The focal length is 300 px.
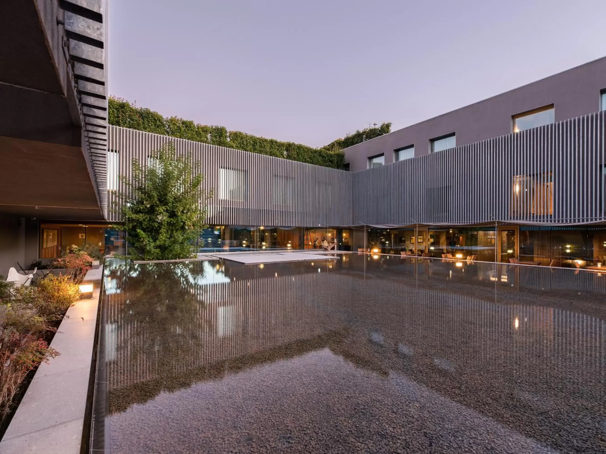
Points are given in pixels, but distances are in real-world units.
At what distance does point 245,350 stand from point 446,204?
56.2 feet

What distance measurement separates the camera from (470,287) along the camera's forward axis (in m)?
7.57

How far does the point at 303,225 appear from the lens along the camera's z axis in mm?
21408

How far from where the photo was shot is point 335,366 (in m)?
3.09

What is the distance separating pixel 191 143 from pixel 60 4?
1775 centimetres

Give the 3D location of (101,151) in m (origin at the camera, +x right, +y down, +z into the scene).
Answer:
(-2.46, -0.93, 3.82)

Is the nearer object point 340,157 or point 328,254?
point 328,254

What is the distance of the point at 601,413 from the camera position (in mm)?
2199

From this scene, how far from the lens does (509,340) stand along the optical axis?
380 cm

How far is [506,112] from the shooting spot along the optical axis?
1609 centimetres

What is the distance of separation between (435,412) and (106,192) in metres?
14.7

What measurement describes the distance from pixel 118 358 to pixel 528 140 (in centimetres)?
1840

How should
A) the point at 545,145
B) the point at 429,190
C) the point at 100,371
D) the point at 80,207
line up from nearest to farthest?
the point at 100,371
the point at 80,207
the point at 545,145
the point at 429,190

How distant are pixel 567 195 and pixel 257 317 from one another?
15.4 m

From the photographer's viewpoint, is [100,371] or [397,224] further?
[397,224]

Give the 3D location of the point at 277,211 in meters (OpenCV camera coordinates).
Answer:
(-1.65, -1.03, 20.33)

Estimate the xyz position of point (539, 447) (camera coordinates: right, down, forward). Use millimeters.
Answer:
(1516, 1416, 1870)

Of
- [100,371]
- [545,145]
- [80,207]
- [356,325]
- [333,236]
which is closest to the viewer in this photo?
[100,371]

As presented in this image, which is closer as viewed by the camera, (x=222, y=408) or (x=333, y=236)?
(x=222, y=408)

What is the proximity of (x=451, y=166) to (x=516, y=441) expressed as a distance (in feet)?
59.5

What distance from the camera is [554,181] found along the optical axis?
44.6 ft

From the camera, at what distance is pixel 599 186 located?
12.3m

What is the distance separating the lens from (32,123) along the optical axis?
7.06 feet
